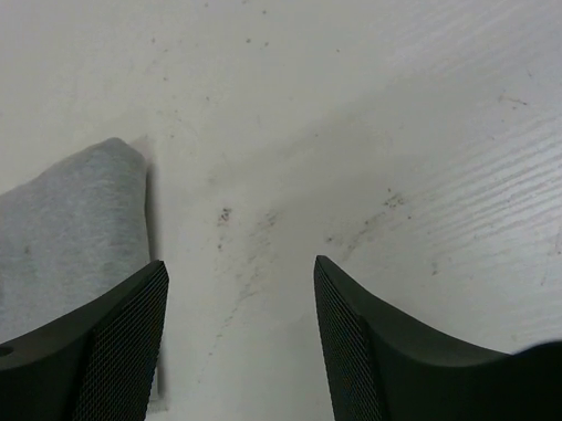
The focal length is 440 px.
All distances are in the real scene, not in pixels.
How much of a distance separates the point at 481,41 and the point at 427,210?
0.077m

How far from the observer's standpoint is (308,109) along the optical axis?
23.4 cm

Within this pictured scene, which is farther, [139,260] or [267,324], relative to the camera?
[139,260]

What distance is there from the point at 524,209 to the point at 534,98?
45 mm

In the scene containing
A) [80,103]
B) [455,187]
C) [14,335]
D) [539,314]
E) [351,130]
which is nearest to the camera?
[539,314]

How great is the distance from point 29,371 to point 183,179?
0.720 feet

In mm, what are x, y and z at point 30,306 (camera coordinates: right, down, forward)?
(-188, 72, 313)

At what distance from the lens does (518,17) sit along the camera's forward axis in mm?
187

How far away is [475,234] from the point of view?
0.179 m

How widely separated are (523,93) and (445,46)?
0.136 ft

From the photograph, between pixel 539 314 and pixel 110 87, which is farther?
pixel 110 87

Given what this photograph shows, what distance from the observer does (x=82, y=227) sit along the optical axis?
0.266 m

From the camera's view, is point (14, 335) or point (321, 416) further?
point (14, 335)

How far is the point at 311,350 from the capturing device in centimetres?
20.6

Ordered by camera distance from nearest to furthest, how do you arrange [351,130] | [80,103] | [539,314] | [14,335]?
[539,314]
[351,130]
[14,335]
[80,103]

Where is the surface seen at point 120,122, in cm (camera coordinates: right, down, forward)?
(-12.2, -6.7, 32.1)

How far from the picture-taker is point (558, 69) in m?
0.175

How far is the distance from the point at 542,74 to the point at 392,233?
0.086 metres

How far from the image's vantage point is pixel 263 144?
244 mm

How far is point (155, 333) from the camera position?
0.130 meters

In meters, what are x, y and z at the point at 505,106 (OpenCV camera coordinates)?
(0.091, -0.043, 0.183)

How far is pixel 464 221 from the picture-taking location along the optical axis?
182mm

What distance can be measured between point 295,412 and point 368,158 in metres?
0.125
